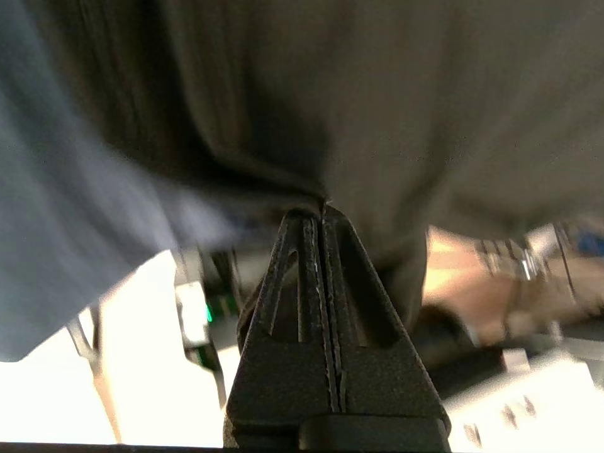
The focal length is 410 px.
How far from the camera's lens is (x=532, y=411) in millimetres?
255

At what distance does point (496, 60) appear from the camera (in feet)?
0.44

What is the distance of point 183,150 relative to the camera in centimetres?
10.7

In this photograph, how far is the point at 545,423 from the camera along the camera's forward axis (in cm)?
24.9

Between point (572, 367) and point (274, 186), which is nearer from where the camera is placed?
point (274, 186)

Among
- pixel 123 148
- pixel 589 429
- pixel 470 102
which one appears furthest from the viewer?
pixel 589 429

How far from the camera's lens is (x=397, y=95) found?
124mm

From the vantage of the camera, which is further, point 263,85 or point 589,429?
point 589,429

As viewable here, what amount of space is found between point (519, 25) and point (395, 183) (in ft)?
0.20

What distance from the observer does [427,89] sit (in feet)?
0.42

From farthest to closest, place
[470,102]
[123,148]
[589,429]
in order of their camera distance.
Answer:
[589,429]
[470,102]
[123,148]

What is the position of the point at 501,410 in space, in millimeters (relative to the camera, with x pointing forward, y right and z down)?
(255, 121, 113)

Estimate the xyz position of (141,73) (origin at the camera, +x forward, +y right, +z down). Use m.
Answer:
(0.090, -0.036, -0.034)

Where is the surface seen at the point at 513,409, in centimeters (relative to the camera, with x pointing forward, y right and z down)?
(25.5, 12.8, 11.2)

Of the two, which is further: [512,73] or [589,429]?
[589,429]

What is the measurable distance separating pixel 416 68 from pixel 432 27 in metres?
0.01

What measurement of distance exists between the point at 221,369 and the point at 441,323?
346mm

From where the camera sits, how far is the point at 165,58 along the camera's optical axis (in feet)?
0.30

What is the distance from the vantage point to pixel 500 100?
0.14 m

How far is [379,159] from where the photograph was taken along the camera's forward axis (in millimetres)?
136

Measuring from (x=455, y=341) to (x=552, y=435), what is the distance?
9.0 centimetres

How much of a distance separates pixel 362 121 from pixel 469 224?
93 mm

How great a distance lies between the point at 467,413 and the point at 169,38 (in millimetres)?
261
